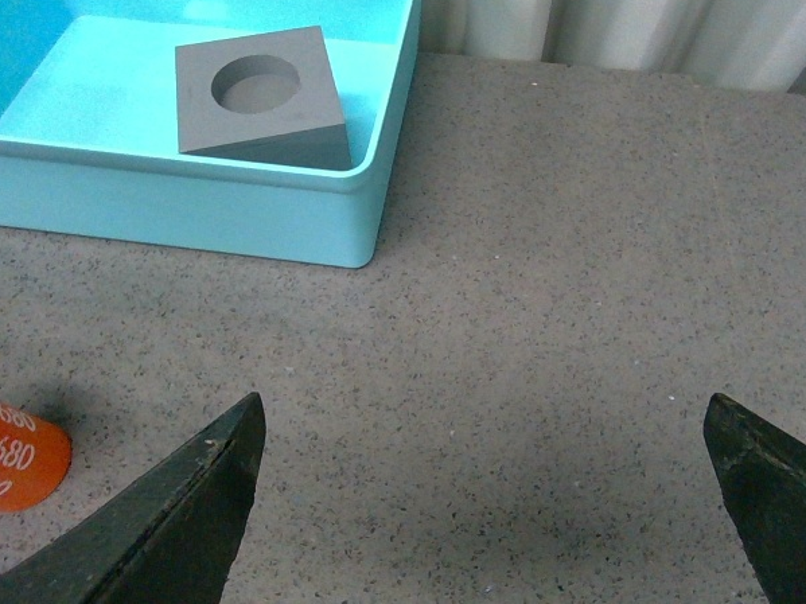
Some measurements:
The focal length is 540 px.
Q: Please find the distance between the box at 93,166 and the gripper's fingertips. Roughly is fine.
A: The box at 93,166 is located 26 centimeters from the end effector's fingertips.
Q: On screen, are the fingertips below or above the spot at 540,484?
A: The fingertips appear above the spot at 540,484 in the photo.
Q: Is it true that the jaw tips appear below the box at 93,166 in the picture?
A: Yes.
